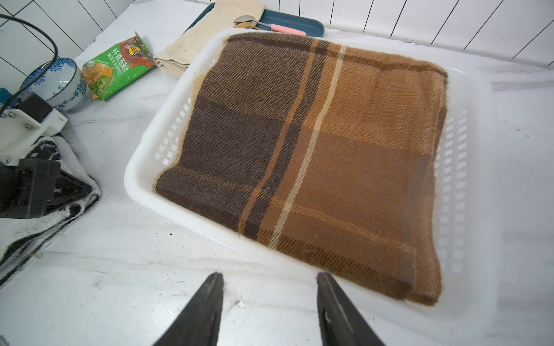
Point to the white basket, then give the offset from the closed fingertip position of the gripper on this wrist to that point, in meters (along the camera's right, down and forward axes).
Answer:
(144, 168), offset (-0.154, -0.056, 0.139)

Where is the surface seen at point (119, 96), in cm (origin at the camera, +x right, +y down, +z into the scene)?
(-32.9, -15.3, 41.8)

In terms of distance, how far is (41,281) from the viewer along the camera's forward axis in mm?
283

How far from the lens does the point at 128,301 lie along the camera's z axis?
26.2 cm

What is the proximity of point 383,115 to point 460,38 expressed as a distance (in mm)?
350

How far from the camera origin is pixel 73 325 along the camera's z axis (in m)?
0.257

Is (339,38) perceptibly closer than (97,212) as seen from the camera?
No

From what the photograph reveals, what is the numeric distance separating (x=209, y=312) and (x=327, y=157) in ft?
0.536

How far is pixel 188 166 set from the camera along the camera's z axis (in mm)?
223

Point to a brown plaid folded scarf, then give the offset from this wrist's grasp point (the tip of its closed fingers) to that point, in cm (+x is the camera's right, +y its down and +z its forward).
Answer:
(314, 144), offset (4.5, -7.9, 11.2)

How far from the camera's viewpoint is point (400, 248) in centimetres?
16.2

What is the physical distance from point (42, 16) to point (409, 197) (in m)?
0.777

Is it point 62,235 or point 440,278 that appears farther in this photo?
point 62,235

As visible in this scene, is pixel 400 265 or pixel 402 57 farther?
pixel 402 57

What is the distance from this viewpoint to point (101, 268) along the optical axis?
28.2cm

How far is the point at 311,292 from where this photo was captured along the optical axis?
0.244 metres

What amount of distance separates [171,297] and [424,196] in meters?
0.314

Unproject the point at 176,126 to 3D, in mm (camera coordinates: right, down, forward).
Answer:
(-133, -60, 270)

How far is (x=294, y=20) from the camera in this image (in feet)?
1.476
